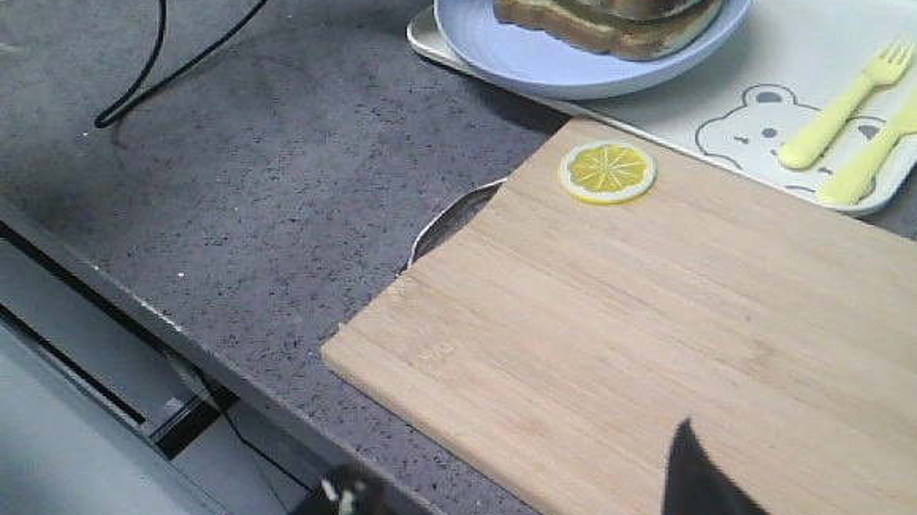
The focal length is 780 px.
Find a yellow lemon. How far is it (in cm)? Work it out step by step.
Pixel: (599, 171)
Edges: (558, 171), (654, 171)
Span in pixels = 654 - 558 = 96 px
Real span ~ 5.8 cm
Distance from the camera = focal length * real span / span in pixels = 780 * 5.8 / 96 = 47.1 cm
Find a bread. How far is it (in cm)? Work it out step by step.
Pixel: (529, 3)
Edges: (494, 8), (707, 26)
Span in pixels = sqrt((707 - 494)**2 + (26 - 8)**2) = 214 px
Real span ~ 15.5 cm
Distance from the camera = focal length * real span / span in pixels = 780 * 15.5 / 214 = 56.5 cm
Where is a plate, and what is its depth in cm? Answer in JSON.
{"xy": [526, 61], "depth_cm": 56.3}
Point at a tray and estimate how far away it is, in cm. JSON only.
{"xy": [726, 114], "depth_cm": 52.5}
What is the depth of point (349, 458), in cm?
38.4
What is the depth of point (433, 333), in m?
0.404
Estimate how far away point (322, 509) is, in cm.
9.6
